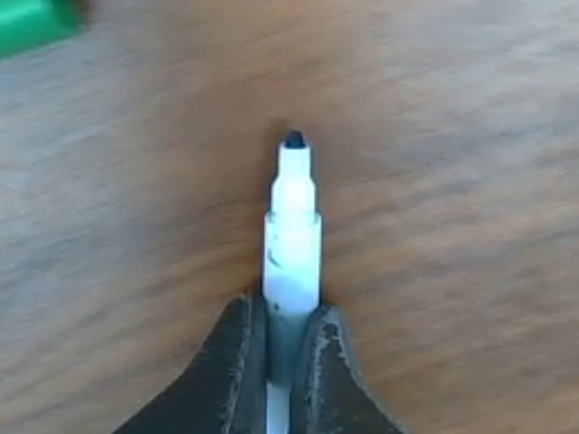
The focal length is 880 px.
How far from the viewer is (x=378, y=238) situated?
14.8cm

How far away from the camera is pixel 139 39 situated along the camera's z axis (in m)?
0.13

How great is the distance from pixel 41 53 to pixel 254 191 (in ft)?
0.13

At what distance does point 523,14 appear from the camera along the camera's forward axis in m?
0.13

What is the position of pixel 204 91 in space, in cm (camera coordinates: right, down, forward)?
(-1.3, -1.9, 13.7)

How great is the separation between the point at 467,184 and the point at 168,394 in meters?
0.07

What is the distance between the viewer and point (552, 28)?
0.13 metres

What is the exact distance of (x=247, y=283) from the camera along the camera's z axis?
0.491 feet

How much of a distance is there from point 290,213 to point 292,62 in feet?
0.08

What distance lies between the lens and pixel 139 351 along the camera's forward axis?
154mm

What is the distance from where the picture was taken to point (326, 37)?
0.13 meters

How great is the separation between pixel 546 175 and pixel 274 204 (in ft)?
0.15

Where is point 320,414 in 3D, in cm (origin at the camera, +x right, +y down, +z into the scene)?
(0.3, 2.1, 9.5)

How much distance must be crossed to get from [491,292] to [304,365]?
0.173 ft

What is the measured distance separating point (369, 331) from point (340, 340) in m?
0.03

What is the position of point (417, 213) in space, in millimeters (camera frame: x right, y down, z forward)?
(21, -1, 146)

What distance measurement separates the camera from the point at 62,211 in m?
0.14

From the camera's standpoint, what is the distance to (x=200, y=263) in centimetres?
14.8
